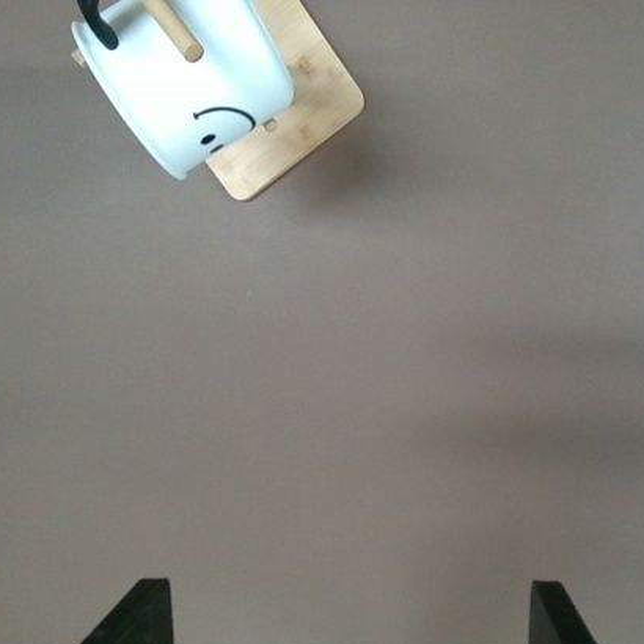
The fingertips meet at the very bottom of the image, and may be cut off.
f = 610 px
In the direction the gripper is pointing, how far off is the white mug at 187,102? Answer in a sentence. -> Depth-wise, along the approach, the white mug at 187,102 lies in front of the fingers by 0.169m.
